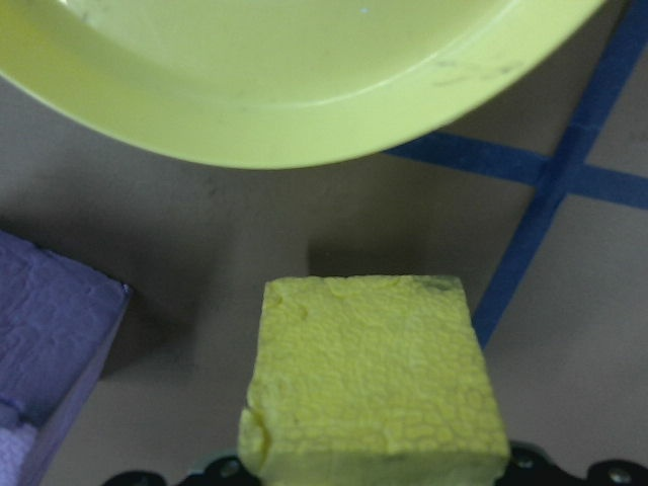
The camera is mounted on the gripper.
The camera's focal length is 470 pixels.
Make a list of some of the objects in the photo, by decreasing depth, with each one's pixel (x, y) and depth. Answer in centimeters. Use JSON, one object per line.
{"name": "purple foam block", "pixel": [60, 317], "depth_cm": 14.6}
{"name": "yellow plate", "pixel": [232, 83], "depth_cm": 12.5}

